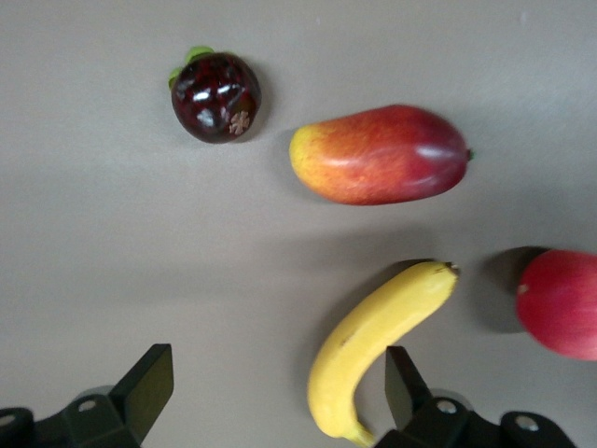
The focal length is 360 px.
- Depth reading at pixel [98, 353]?
A) 514 millimetres
B) 230 millimetres
C) 344 millimetres
- C)
- Could you check if pixel [122, 98] is closer to the camera than 560 millimetres?
A) Yes
B) No
- A)
- Who's closer to the camera, pixel [389, 329] or pixel [425, 349]?
A) pixel [425, 349]
B) pixel [389, 329]
- B)
- Give me the direct distance from pixel [517, 153] to pixel [98, 353].
A) 629 millimetres
B) 408 millimetres
- B)
- camera distance: pixel [203, 348] less than pixel [545, 237]?
A) No
B) Yes
- A)
- What's the distance to pixel [517, 153] from the camera position?
A) 276 millimetres
B) 495 millimetres
- A)
